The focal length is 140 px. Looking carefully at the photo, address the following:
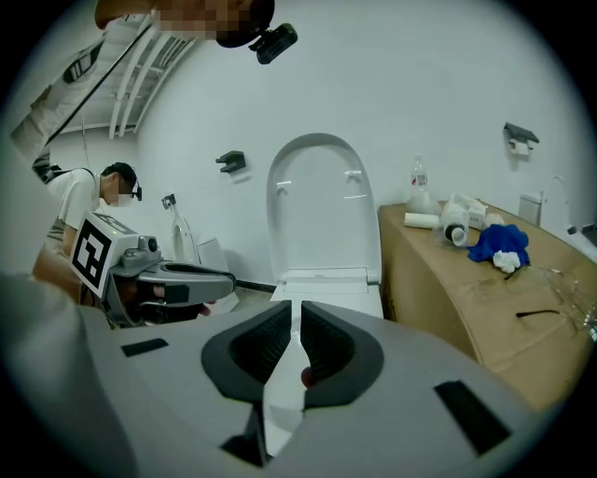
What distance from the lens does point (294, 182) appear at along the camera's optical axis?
49.1 cm

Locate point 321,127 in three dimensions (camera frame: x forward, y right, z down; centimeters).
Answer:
(58.2, 12.3, -52.4)

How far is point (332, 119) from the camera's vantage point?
54.7 centimetres

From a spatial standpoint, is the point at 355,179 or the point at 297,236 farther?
the point at 297,236

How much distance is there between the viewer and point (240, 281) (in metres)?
1.237

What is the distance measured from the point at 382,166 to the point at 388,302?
57.0cm

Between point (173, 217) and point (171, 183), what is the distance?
399 mm

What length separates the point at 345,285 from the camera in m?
0.462

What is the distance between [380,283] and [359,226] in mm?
206

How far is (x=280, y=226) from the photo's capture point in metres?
0.537

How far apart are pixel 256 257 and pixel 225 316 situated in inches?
40.28

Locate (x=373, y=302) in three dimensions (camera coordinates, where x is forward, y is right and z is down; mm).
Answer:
(370, 233, 201)

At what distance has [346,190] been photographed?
44.0 cm

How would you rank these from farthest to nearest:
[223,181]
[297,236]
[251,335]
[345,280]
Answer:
[223,181], [297,236], [345,280], [251,335]

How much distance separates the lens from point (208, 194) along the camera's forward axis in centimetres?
101.2

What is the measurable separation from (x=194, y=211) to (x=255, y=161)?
83.9 cm

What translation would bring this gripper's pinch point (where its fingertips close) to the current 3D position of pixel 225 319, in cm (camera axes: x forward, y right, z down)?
(-3.8, -3.3, -0.5)

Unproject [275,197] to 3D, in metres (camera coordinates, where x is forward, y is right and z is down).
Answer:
(0.519, -0.077, -0.143)

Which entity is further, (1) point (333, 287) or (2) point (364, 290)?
(1) point (333, 287)

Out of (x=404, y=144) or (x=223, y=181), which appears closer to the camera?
(x=404, y=144)

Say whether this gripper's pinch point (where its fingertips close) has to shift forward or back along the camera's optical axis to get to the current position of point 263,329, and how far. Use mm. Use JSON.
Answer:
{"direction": "back", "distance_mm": 36}

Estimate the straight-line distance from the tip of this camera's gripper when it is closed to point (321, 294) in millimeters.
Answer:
390

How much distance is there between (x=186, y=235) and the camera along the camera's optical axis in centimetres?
79.4

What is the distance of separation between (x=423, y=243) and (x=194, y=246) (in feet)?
3.706

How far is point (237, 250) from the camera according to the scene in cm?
110.9

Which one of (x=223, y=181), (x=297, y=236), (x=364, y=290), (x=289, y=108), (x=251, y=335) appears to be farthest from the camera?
(x=223, y=181)

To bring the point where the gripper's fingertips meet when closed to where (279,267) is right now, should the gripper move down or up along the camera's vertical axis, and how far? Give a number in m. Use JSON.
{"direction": "down", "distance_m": 0.076}
